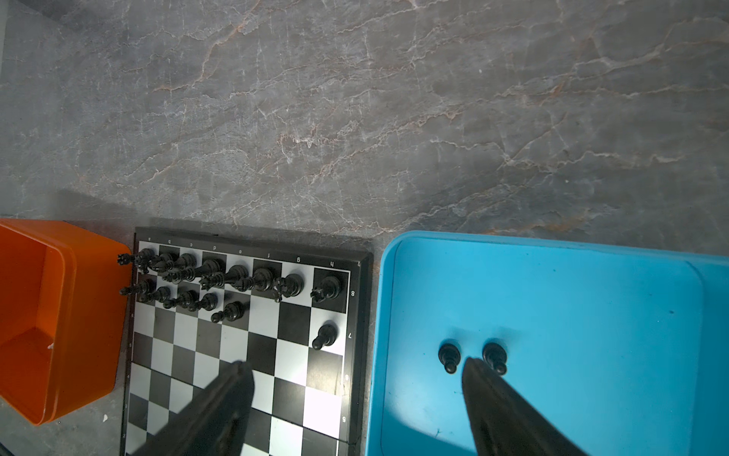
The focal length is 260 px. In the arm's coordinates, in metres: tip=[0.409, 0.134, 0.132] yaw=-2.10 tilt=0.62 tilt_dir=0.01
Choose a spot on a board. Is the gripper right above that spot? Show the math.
Board: pixel (291, 328)
Spot straight below the gripper: (403, 301)
Error right in the picture ≈ -0.094 m
Error up in the picture ≈ -0.025 m
Picture right, in the arm's axes = (cos(yaw), sin(yaw)) = (cos(-2.10), sin(-2.10)) = (-0.505, -0.863)
Picture up, in the arm's axes = (-sin(yaw), cos(yaw)) = (0.863, -0.505)
Move = error right × picture right + error up × picture up = -0.094 × (-0.505, -0.863) + (-0.025) × (0.863, -0.505) = (0.026, 0.094) m
Target = tip + move = (0.409, 0.134) + (0.026, 0.094) = (0.435, 0.228) m
Distance to move = √(0.026² + 0.094²) = 0.098 m
Lined up (within 0.02 m)? 0.098 ≥ 0.02, so no
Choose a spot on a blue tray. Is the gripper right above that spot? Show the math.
Blue tray: pixel (553, 284)
Spot straight below the gripper: (403, 301)
Error right in the picture ≈ 0.100 m
Error up in the picture ≈ 0.018 m
Picture right, in the arm's axes = (cos(yaw), sin(yaw)) = (cos(-2.10), sin(-2.10)) = (-0.505, -0.863)
Picture up, in the arm's axes = (-sin(yaw), cos(yaw)) = (0.863, -0.505)
Move = error right × picture right + error up × picture up = 0.100 × (-0.505, -0.863) + 0.018 × (0.863, -0.505) = (-0.035, -0.095) m
Target = tip + move = (0.409, 0.134) + (-0.035, -0.095) = (0.374, 0.039) m
Distance to move = √((-0.035)² + (-0.095)²) = 0.101 m
Lined up (within 0.02 m)? 0.101 ≥ 0.02, so no
